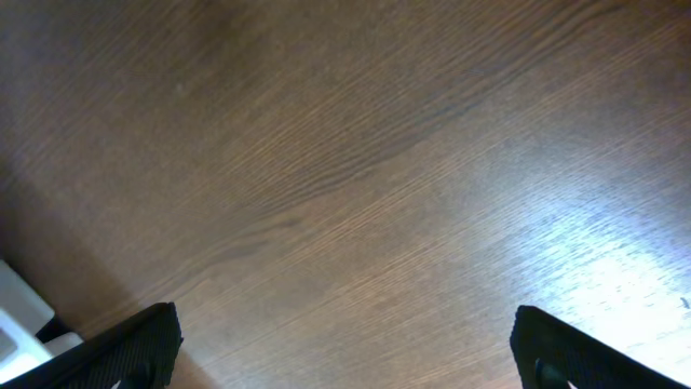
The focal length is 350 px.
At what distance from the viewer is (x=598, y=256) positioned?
0.875 ft

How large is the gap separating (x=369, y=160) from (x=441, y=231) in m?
0.080

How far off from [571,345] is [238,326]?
314 millimetres

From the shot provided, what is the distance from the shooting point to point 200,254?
31.6cm

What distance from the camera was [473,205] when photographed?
27.0 centimetres

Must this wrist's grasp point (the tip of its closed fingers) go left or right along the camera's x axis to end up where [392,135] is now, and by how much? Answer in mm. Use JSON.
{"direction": "right", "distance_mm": 38}

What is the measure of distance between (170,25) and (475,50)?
227 millimetres

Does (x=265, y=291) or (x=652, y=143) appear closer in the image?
(x=652, y=143)

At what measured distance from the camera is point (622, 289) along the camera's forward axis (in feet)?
0.888

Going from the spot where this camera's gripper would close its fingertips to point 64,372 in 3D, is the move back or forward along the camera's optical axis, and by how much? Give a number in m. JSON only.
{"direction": "back", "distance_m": 0.036}

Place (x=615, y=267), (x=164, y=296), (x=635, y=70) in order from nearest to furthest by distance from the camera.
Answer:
(x=635, y=70) < (x=615, y=267) < (x=164, y=296)

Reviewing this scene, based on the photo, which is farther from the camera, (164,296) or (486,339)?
(164,296)

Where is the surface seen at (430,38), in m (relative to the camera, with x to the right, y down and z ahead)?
(0.061, -0.107, 0.242)

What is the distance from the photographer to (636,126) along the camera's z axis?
0.784 feet

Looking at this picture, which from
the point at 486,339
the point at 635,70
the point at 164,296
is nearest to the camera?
the point at 635,70

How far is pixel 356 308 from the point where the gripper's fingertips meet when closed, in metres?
0.225

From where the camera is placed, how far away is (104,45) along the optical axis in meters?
0.276

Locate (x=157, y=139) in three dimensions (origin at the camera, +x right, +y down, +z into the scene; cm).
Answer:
(-15.5, -4.4, 29.2)

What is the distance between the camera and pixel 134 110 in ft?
0.942

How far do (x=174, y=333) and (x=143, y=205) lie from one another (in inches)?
10.04

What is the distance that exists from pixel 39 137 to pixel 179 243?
0.153 metres

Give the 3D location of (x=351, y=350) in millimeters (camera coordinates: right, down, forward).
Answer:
(8, 145, 321)

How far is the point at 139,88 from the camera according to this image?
0.281 m

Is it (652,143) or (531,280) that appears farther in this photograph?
(531,280)

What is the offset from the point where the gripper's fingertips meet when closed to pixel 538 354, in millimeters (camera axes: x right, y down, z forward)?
(47, 3, -13)

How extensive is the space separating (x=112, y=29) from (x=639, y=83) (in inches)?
15.15

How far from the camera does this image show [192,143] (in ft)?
0.946
